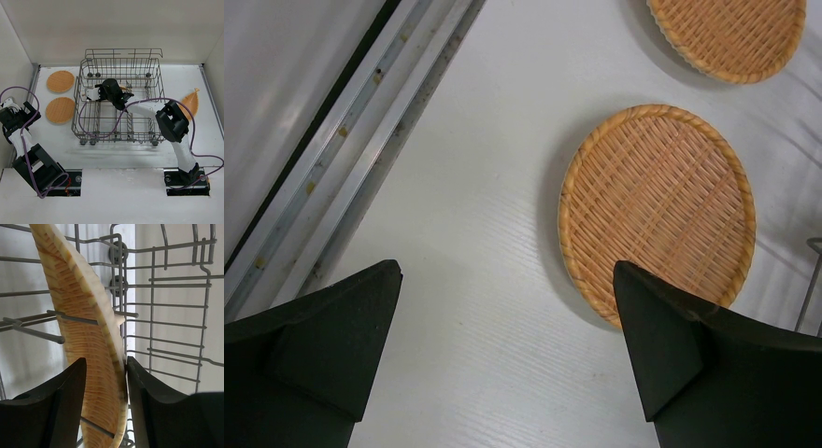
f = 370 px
- What is the lateral distance, with direction, from the gripper tips to the metal rail @ column 364, row 140 in cm? Number only. Count left as positive.
= +11
- 5.6 centimeters forward along the gripper axis — would that still leave it short of the metal rail @ column 364, row 140?
= Yes.
